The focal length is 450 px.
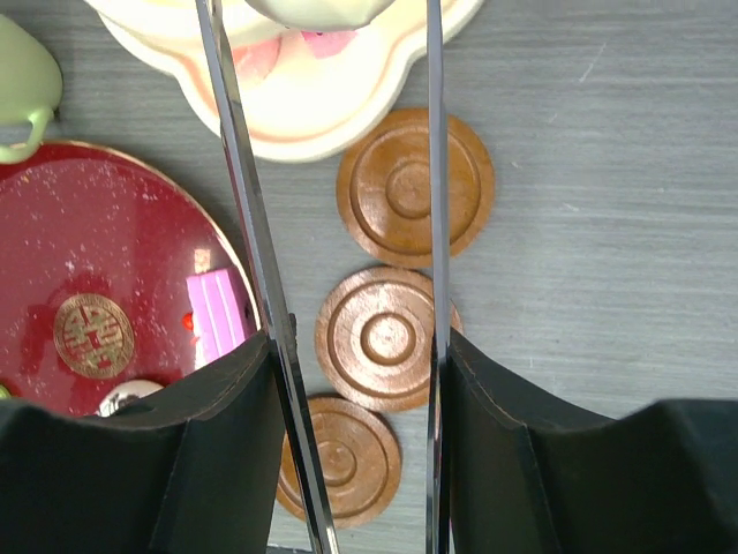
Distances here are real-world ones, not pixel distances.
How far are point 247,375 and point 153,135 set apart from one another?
30.5 cm

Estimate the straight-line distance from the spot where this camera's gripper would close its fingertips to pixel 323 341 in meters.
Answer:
0.190

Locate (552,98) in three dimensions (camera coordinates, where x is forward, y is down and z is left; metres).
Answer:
(0.304, -0.120, -0.123)

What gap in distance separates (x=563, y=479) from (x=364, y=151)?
0.934ft

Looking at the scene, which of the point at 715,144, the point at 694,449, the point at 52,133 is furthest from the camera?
the point at 52,133

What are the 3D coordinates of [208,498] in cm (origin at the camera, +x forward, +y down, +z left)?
(6.9, 3.4, 2.5)

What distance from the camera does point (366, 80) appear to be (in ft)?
0.985

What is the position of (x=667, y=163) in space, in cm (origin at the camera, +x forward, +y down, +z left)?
(30.2, -7.6, -20.0)

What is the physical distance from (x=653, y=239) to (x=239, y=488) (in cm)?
32.2

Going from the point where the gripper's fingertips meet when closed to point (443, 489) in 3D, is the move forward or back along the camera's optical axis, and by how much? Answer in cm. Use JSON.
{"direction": "back", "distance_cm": 3.5}

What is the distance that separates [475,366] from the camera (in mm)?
101

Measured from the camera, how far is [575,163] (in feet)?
1.010

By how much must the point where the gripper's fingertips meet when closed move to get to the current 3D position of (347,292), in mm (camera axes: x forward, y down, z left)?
(178, -6, 14)

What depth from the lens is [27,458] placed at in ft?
0.122

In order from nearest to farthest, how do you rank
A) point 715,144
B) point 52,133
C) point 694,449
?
point 694,449 → point 715,144 → point 52,133

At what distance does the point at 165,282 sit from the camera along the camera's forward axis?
0.347 metres

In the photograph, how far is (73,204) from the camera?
34.6 centimetres

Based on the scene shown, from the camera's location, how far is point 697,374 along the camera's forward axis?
319 mm

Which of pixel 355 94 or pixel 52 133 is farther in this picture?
pixel 52 133

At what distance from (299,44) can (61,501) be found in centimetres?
32.0

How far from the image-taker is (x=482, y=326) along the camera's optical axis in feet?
1.084

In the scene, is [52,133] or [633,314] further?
[52,133]

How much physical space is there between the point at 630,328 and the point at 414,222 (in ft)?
0.563

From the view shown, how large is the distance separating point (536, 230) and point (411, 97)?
12.8cm

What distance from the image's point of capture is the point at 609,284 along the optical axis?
317mm

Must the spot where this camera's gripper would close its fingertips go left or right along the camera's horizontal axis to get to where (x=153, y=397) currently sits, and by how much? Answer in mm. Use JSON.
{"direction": "left", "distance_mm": 37}

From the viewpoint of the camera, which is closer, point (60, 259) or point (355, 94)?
point (355, 94)
